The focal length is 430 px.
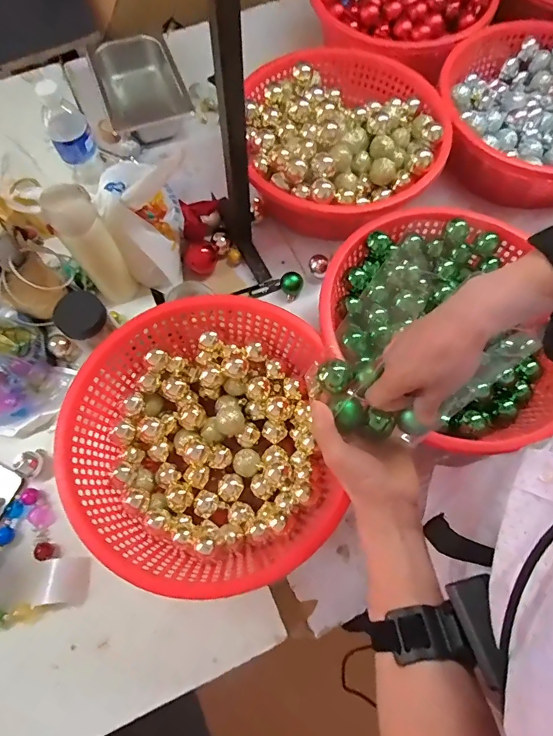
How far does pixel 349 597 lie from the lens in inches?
23.16

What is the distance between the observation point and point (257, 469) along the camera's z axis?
0.599m

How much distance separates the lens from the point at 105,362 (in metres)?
0.583

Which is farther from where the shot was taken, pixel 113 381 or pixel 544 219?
pixel 544 219

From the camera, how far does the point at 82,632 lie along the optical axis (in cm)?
58.2

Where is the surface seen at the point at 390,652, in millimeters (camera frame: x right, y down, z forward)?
(87, 218, 331)

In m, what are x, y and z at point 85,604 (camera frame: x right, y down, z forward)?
(-0.263, 0.326, 0.595)

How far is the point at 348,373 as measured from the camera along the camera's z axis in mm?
453

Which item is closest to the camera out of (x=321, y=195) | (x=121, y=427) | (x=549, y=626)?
(x=549, y=626)

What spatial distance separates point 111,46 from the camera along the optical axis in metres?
0.882

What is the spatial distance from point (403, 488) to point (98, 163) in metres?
0.720

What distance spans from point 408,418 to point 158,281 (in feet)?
1.590

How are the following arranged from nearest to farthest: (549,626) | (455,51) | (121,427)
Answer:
1. (549,626)
2. (121,427)
3. (455,51)

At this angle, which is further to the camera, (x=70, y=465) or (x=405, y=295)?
(x=405, y=295)

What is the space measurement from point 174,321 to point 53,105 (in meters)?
0.359

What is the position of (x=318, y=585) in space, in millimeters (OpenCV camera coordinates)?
(58, 298, 592)

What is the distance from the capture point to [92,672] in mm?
563

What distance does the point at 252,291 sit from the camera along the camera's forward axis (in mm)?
747

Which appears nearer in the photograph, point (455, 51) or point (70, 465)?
point (70, 465)

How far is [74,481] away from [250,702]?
108.5 cm

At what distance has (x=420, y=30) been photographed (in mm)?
782

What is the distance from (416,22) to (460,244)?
0.488 m

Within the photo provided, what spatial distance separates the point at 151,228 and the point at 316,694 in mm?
1377
